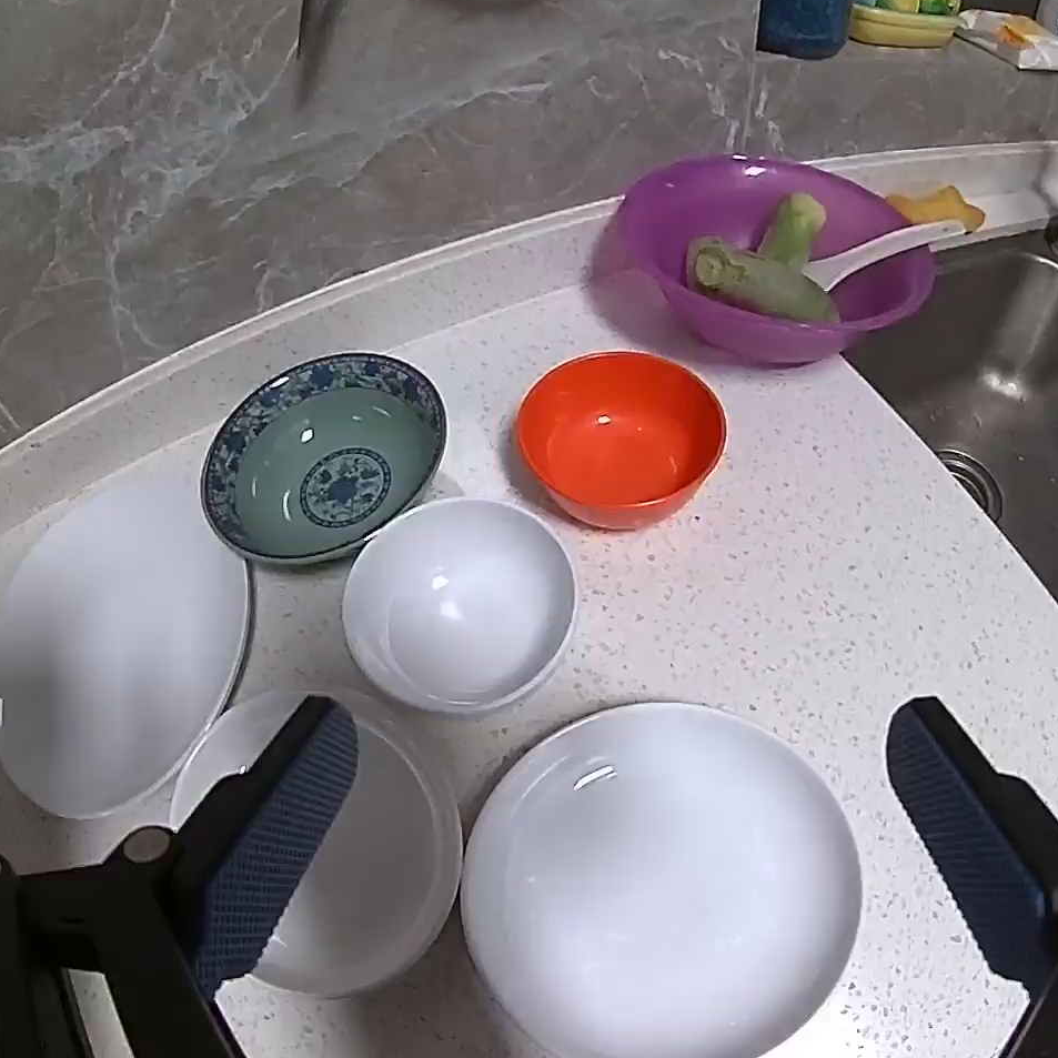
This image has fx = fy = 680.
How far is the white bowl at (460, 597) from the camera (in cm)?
34.4
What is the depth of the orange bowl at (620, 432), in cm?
39.9
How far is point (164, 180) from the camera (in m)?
0.294
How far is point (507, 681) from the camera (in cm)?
32.4
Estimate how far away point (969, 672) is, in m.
0.330
